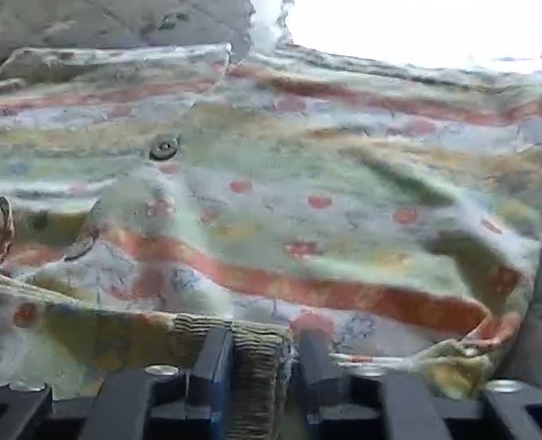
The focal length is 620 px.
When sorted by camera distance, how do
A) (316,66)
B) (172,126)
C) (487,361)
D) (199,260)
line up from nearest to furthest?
1. (487,361)
2. (199,260)
3. (172,126)
4. (316,66)

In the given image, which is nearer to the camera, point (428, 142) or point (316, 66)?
point (428, 142)

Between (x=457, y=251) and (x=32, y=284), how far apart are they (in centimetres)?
15.5

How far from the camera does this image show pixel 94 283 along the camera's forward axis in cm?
21.3

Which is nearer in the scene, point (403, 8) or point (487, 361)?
point (487, 361)

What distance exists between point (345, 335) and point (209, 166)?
11.0 cm

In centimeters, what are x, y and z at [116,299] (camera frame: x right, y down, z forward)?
(-5.4, 2.8, 21.2)

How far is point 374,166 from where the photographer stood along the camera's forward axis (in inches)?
10.13

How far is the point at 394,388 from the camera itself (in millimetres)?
90

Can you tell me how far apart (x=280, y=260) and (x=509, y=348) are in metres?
0.086

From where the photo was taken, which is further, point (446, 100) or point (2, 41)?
point (2, 41)

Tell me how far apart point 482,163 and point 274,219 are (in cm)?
9.2

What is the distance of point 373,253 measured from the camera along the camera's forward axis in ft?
0.716

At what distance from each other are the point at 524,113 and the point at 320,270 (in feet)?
0.428

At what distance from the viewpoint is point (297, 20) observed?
0.391m

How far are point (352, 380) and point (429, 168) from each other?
170mm

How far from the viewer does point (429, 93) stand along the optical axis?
0.301 metres

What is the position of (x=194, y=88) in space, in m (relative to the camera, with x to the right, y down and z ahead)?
(-0.041, -0.070, 0.325)

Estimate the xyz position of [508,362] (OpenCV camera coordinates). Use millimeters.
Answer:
(75, 46, 182)

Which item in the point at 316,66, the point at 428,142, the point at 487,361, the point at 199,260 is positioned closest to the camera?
the point at 487,361

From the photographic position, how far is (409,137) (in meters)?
0.273

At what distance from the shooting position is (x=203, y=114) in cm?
30.0

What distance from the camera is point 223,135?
0.287 metres
